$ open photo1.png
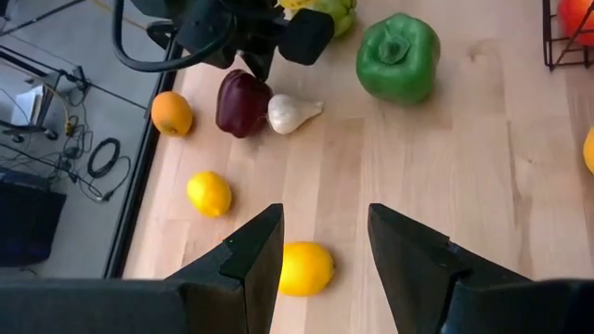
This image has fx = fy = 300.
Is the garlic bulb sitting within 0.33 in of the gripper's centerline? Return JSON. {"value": false}
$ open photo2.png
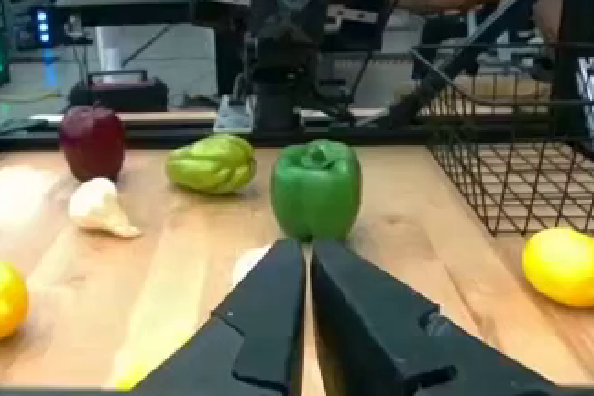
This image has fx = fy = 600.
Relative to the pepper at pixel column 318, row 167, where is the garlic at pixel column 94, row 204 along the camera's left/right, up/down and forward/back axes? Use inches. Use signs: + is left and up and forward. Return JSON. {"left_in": 7.7, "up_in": -1.3, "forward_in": 1.8}
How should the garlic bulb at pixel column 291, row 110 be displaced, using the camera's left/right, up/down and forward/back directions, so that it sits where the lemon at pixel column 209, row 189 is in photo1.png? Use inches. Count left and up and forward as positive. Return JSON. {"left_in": 4.0, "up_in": -3.7, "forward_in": 0.2}
